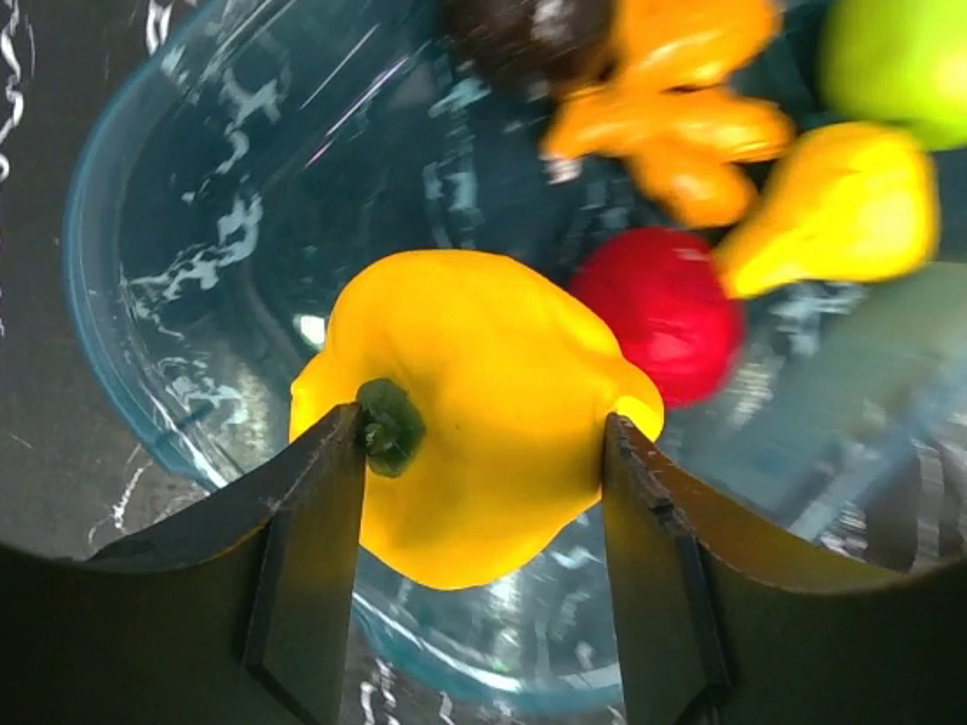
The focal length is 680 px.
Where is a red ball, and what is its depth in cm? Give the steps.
Pixel: (668, 316)
Endpoints: (614, 238), (727, 375)
Size in pixels = sqrt((727 - 614)**2 + (375 - 238)**2) = 178 px
True size ~ 6.5 cm
Depth = focal length * true size / size in pixels = 680 * 6.5 / 178 = 24.8 cm
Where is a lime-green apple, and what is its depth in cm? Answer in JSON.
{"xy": [946, 27], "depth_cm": 22.8}
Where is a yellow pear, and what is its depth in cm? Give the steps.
Pixel: (835, 210)
Endpoints: (815, 132), (833, 280)
Size in pixels = sqrt((833 - 815)**2 + (280 - 132)**2) = 149 px
True size ~ 5.8 cm
Depth = focal length * true size / size in pixels = 680 * 5.8 / 149 = 26.5 cm
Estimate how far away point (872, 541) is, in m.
0.332
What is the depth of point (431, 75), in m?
0.273
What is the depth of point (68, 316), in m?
0.264
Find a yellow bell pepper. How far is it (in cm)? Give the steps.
Pixel: (476, 399)
Endpoints: (341, 293), (571, 522)
Size in pixels = sqrt((571 - 341)**2 + (522 - 293)**2) = 325 px
True size ~ 7.2 cm
Depth = focal length * true size / size in pixels = 680 * 7.2 / 325 = 15.1 cm
